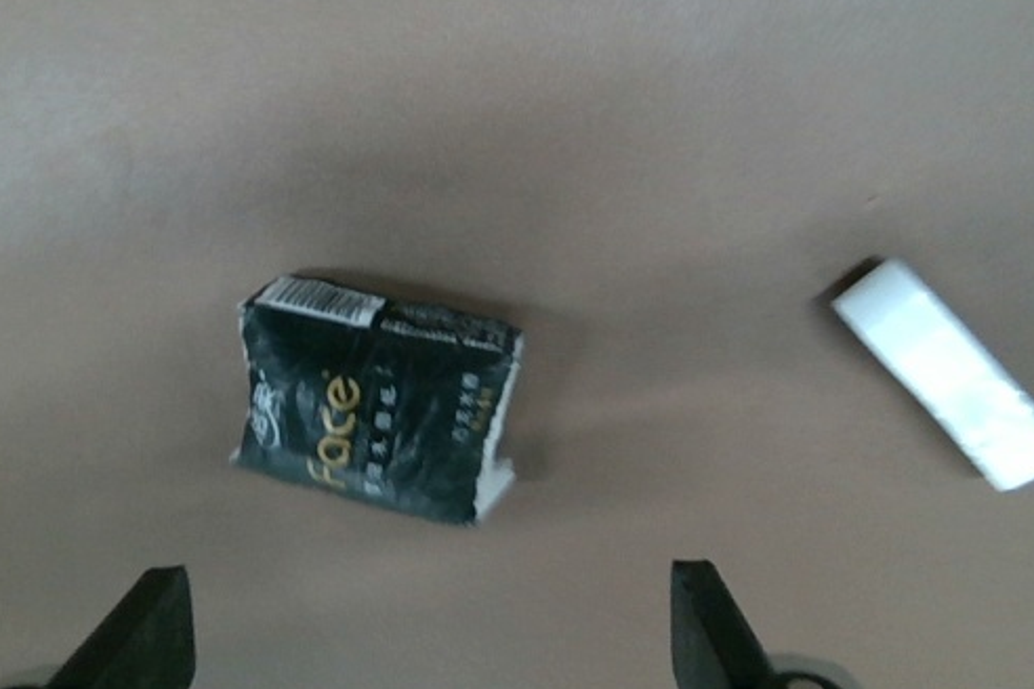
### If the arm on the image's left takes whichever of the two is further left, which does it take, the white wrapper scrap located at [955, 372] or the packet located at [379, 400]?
the packet

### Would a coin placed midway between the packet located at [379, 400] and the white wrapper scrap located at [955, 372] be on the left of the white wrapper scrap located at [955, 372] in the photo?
yes

